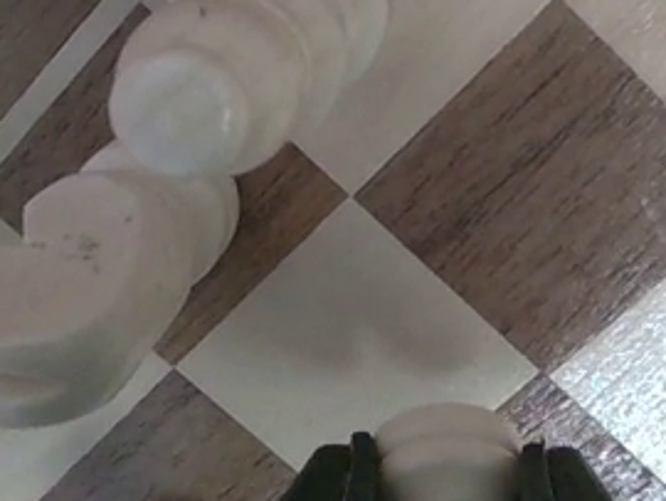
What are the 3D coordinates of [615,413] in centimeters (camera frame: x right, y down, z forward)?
(3.2, 1.9, 10.9)

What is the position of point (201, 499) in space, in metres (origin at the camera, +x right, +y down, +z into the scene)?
(-0.016, 0.030, 0.124)

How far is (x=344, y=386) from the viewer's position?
0.11 meters

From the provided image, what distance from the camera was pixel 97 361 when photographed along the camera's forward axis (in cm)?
7.7

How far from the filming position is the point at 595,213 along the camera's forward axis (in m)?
0.10

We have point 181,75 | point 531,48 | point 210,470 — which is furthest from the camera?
point 210,470

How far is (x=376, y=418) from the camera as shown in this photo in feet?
0.38

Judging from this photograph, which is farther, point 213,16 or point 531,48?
point 531,48

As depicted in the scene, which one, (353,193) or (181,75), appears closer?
(181,75)

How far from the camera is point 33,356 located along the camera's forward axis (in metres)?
0.07

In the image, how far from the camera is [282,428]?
118 mm

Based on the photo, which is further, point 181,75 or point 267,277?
point 267,277

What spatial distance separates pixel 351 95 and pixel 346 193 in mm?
11

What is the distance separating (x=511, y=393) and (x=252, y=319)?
31 millimetres

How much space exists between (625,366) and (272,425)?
42 millimetres

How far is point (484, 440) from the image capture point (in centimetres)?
9.2

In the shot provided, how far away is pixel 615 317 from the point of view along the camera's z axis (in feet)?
0.34

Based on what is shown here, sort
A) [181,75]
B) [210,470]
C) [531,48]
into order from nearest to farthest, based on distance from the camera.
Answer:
[181,75], [531,48], [210,470]

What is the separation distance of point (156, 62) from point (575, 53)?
5.0 centimetres

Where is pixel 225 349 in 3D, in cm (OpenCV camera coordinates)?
(-1.2, 1.1, 11.5)

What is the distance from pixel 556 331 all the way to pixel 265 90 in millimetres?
57

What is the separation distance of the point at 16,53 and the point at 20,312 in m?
0.04

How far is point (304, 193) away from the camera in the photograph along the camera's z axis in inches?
4.17
